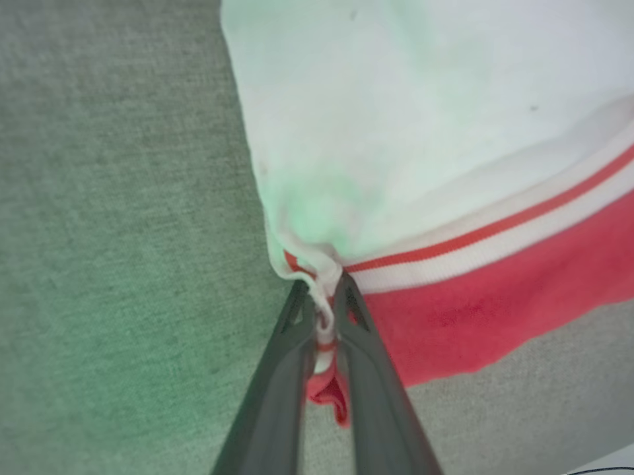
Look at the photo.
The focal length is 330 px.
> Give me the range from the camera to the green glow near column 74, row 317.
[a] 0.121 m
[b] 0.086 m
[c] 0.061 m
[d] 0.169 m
[b]
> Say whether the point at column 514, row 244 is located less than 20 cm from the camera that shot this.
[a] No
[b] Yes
[b]
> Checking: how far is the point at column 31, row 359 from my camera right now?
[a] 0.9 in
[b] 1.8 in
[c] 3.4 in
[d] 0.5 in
[c]
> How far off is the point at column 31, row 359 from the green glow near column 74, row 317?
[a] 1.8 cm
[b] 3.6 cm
[a]
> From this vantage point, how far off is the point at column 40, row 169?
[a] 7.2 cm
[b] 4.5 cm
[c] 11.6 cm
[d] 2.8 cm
[a]
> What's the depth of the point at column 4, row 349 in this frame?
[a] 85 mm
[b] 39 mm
[a]
